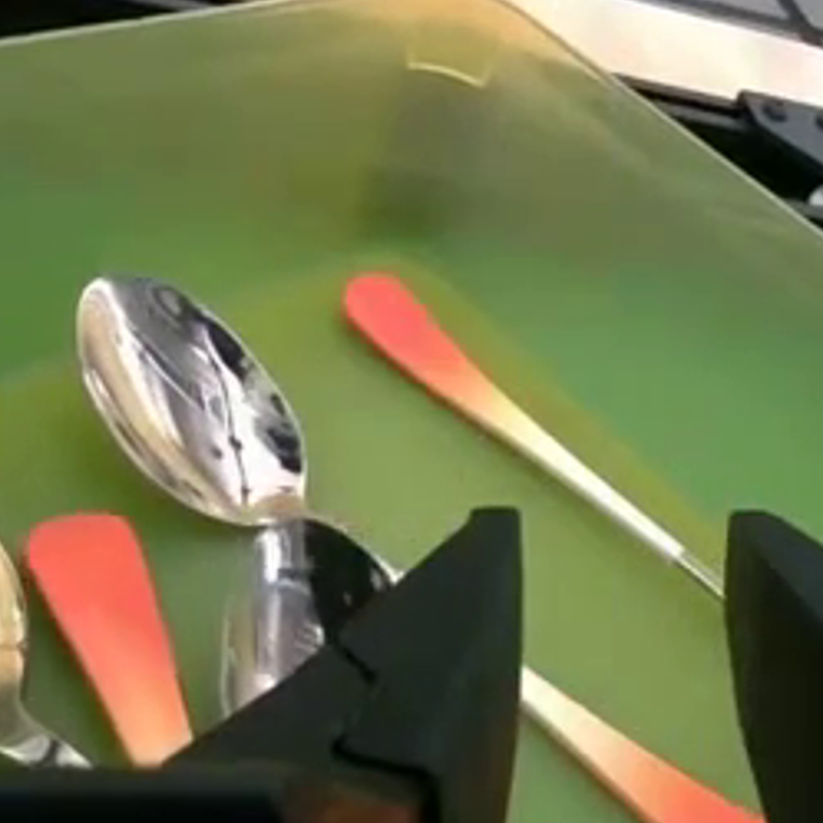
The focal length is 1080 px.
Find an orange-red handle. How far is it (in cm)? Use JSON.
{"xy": [90, 573], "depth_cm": 17.1}
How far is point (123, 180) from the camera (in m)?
0.195
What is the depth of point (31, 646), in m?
0.164
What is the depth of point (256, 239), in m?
0.228
